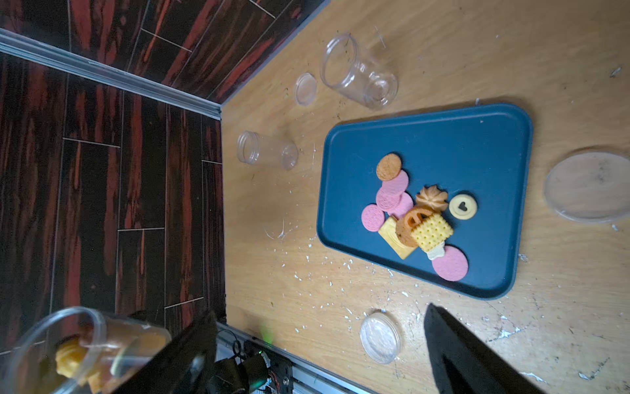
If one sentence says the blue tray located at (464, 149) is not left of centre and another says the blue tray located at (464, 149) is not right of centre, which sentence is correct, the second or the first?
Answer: The first.
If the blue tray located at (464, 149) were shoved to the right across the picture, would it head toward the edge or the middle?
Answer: The edge.
